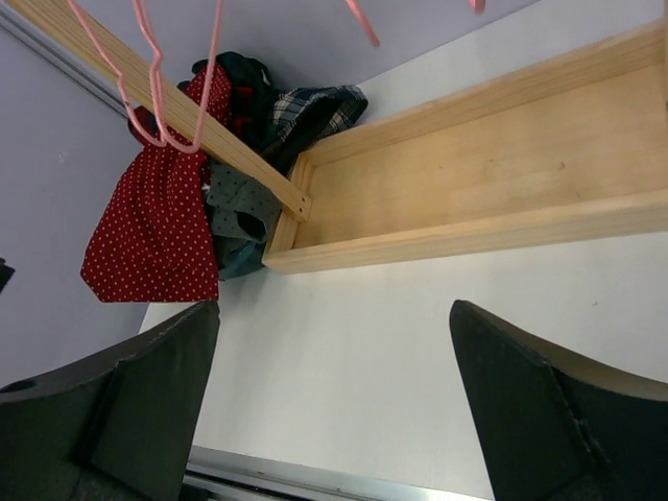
distance camera point (x=308, y=305)
In meters, please. Return JSON.
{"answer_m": 0.630}
Is it point (x=60, y=246) or point (x=331, y=238) that's closer to the camera? Return JSON.
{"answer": "point (x=331, y=238)"}
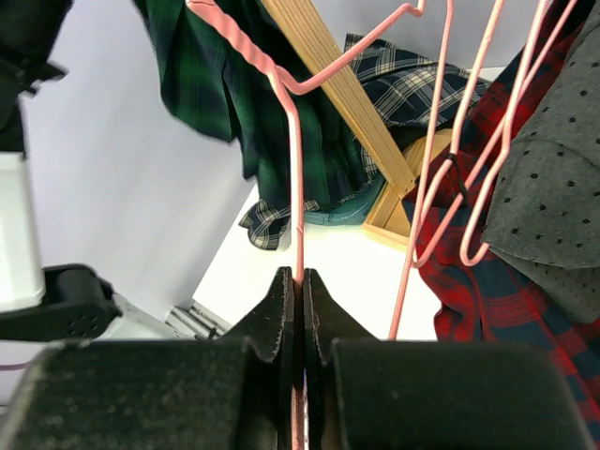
distance camera point (x=304, y=286)
In meters, please. Return JSON.
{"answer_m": 0.120}
Is it point (x=345, y=356) or point (x=397, y=238) that's closer to the camera? Return JSON.
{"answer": "point (x=345, y=356)"}
